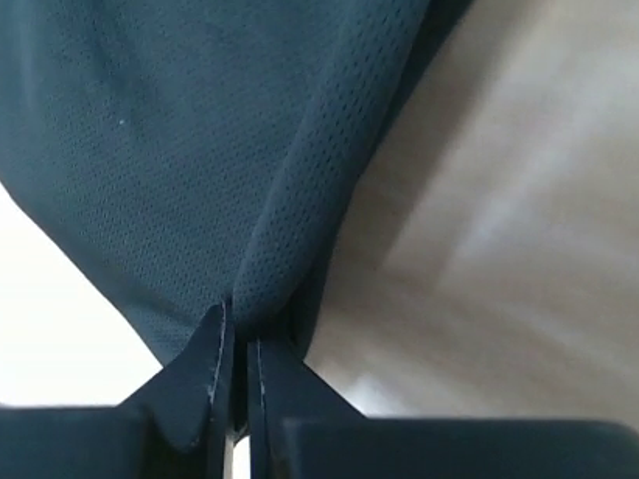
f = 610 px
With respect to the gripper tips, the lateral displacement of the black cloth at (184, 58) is 1.6 centimetres left.
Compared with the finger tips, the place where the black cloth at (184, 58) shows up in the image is higher.
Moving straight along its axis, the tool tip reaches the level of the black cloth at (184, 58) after 5.9 centimetres.
